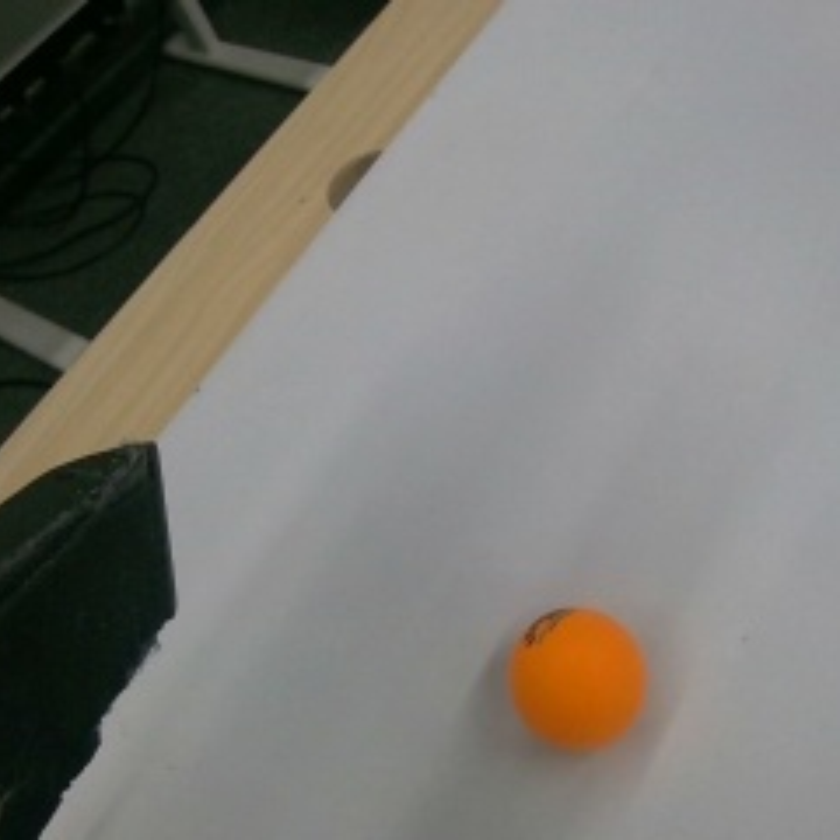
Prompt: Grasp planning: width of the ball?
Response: I'd estimate 0.039 meters.

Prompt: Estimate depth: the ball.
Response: 0.211 meters or so.

